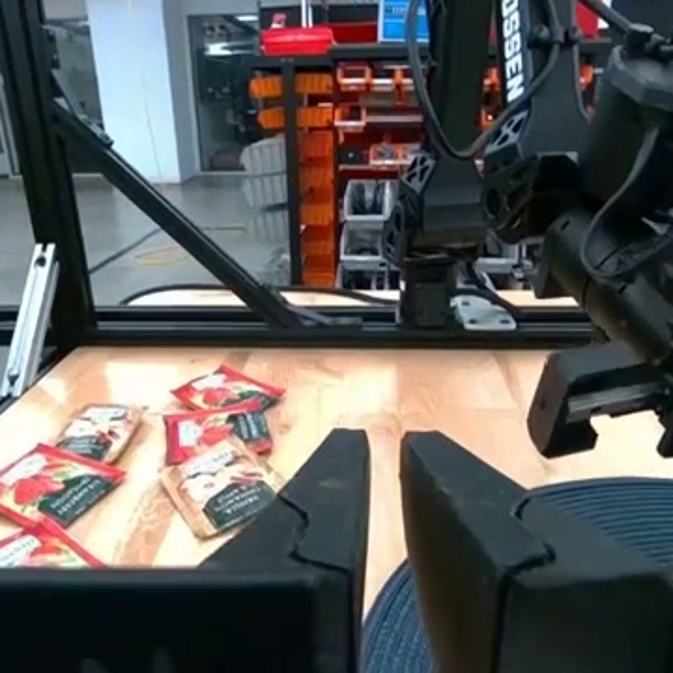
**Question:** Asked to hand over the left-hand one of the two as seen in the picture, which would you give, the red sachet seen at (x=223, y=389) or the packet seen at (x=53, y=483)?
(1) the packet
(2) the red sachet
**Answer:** (1) the packet

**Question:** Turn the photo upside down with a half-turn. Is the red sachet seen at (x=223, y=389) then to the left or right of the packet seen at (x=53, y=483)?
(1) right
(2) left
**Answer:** (2) left

